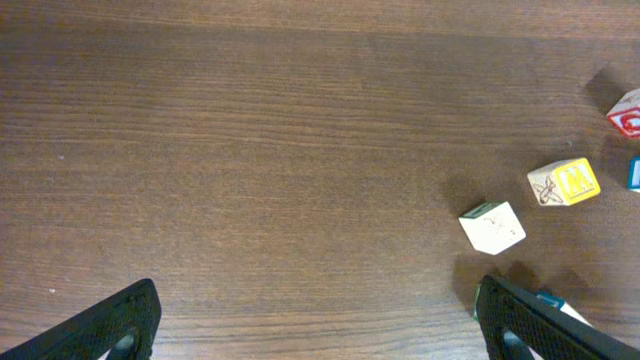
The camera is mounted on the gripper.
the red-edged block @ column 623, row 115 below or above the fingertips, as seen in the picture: above
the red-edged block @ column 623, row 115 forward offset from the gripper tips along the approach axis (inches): 8.0
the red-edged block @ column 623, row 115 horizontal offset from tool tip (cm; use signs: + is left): -26.0
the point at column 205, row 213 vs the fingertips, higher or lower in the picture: higher
